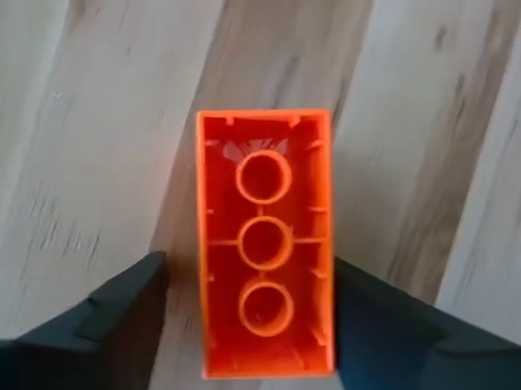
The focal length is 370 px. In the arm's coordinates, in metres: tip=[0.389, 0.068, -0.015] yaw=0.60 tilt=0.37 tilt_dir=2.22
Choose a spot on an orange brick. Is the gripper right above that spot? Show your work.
Orange brick: at (265, 240)
Going straight down, the gripper lands at: (245, 270)
Gap right in the image ≈ 0.003 m
Gap up in the image ≈ 0.010 m
Image right, in the arm's axes = (cos(yaw), sin(yaw)) = (cos(0.60), sin(0.60)) = (0.825, 0.565)
Image up, in the arm's axes = (-sin(yaw), cos(yaw)) = (-0.565, 0.825)
Move = gap right · image right + gap up · image up = 0.003 · (0.825, 0.565) + 0.010 · (-0.565, 0.825) = (-0.003, 0.010) m
Goal = tip + move = (0.389, 0.068) + (-0.003, 0.010) = (0.386, 0.078) m
Distance to move = √((-0.003)² + 0.010²) = 0.010 m
Lined up (within 0.02 m)? 0.010 < 0.02, so yes
